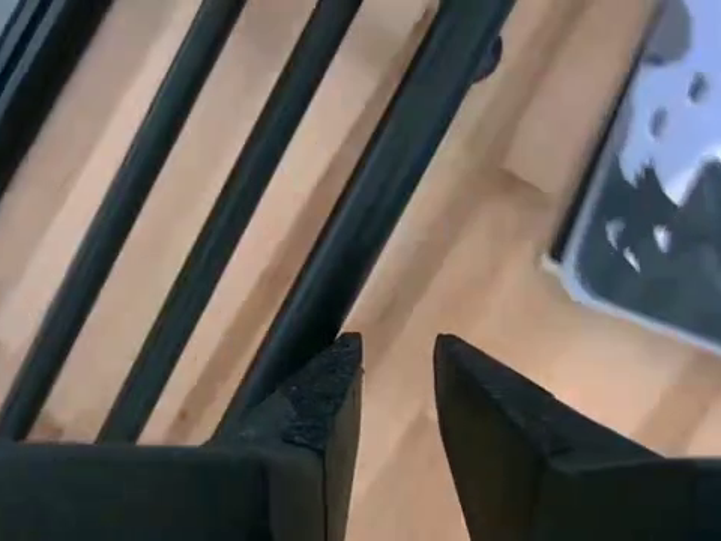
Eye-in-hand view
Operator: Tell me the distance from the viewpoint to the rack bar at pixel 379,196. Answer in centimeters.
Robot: 10.4 cm.
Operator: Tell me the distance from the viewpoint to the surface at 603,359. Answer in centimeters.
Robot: 18.4 cm.
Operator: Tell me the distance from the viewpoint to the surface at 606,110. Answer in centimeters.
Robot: 19.1 cm.
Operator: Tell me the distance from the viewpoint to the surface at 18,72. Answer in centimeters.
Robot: 22.1 cm.
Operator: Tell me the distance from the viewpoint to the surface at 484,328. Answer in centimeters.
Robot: 19.2 cm.
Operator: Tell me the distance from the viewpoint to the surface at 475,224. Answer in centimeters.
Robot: 19.6 cm.
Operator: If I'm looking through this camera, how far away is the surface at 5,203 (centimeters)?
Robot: 23.4 cm.
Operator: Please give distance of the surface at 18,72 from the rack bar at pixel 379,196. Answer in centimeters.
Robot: 21.6 cm.
